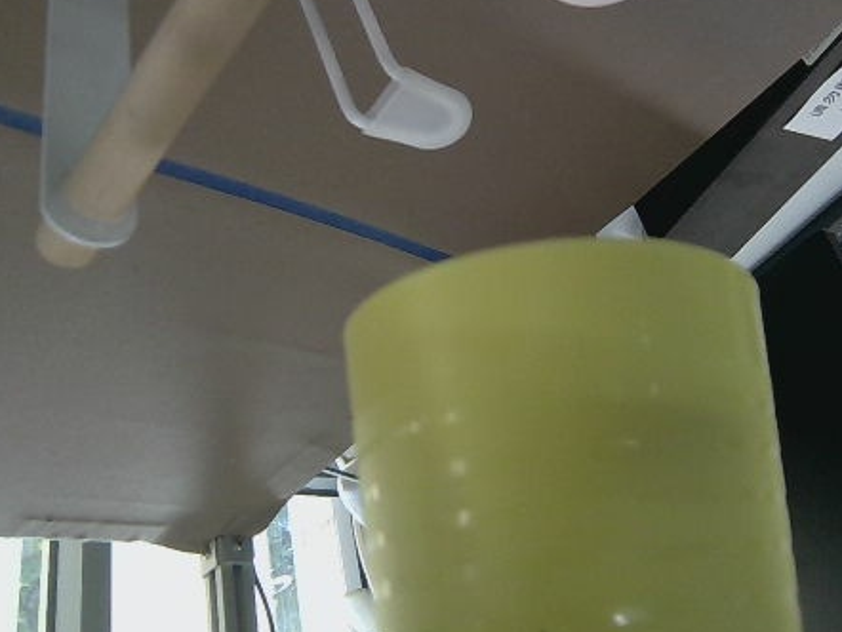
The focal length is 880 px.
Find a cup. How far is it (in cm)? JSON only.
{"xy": [562, 396], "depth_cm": 12.9}
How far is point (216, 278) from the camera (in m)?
0.484
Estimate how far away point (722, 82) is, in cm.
47.2
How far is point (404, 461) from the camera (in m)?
0.139
